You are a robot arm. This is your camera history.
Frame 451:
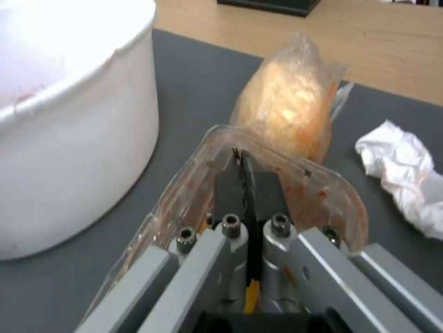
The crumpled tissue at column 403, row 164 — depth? 16.4 centimeters
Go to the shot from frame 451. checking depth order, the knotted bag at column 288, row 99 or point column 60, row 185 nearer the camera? Point column 60, row 185
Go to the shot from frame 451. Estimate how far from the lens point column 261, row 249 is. 9.8 centimeters
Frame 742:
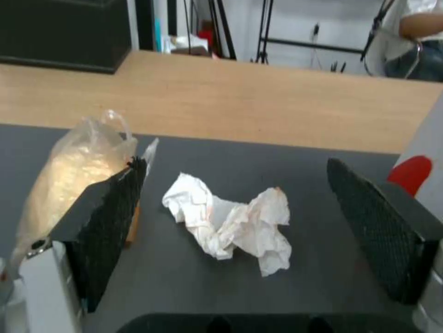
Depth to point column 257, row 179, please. 27.1 centimeters
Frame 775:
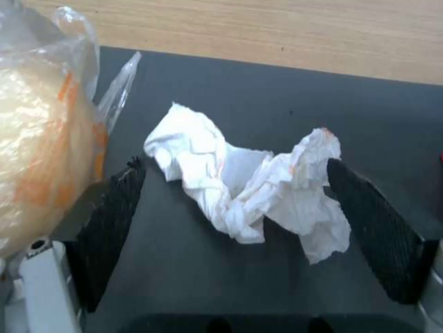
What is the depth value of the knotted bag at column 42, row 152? 8.9 centimeters
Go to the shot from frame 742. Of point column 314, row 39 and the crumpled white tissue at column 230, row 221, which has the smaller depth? The crumpled white tissue at column 230, row 221
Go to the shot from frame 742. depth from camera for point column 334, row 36 272.5 centimeters
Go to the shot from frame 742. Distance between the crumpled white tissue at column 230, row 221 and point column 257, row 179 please 9.6 centimeters
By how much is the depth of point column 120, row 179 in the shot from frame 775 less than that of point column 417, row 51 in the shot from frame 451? 20.4 centimeters
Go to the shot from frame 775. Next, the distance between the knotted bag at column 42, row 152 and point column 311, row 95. 19.8 centimeters
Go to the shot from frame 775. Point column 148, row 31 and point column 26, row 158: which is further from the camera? Point column 148, row 31
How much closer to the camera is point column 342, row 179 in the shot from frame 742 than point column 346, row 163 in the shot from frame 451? 8.2 centimeters
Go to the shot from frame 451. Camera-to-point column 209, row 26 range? 41.4 centimeters
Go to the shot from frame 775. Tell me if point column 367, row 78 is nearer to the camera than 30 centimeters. Yes
